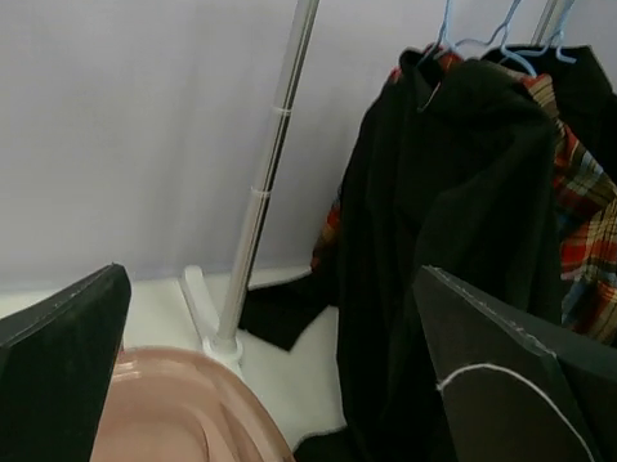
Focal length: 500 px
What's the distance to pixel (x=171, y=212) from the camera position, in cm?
77.1cm
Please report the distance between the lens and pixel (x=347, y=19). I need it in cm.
74.5cm
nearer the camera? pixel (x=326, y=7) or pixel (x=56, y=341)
pixel (x=56, y=341)
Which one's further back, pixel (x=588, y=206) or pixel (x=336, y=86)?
pixel (x=336, y=86)
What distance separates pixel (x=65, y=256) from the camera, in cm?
72.1cm
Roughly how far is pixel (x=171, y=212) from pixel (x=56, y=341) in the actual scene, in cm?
69.2cm
